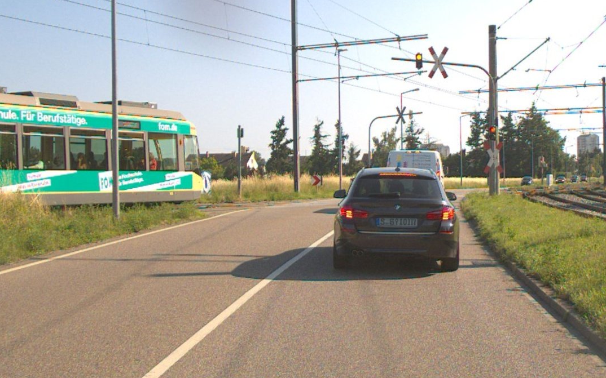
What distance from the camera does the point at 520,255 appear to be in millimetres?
13410

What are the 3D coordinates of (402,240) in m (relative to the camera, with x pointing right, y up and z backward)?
(1.36, -0.67, -12.44)

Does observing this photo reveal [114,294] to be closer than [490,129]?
Yes

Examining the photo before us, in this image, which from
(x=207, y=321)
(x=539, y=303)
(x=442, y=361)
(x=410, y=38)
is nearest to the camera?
(x=442, y=361)

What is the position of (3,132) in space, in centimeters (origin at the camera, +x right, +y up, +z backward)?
(-816, 148, -2561)

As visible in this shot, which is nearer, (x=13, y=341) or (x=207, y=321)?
(x=13, y=341)

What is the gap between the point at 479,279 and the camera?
12.2 m

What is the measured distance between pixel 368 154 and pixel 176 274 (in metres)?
55.1

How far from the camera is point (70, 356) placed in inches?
291

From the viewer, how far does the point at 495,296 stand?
10659mm

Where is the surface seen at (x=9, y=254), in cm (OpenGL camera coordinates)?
(-458, -98, -1472)

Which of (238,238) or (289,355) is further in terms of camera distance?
(238,238)

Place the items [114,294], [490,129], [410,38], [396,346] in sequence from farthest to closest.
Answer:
1. [410,38]
2. [490,129]
3. [114,294]
4. [396,346]

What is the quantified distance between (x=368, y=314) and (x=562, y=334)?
2.08 meters

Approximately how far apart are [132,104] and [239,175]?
1096cm

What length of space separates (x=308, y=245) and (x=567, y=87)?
52416 millimetres

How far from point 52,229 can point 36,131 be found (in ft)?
29.9

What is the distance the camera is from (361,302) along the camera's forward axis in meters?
10.2

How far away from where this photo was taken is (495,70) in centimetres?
4001

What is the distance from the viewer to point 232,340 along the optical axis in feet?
26.4

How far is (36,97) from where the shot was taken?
2714 cm

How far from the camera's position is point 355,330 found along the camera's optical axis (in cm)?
845

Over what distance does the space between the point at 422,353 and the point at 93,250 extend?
9981 millimetres
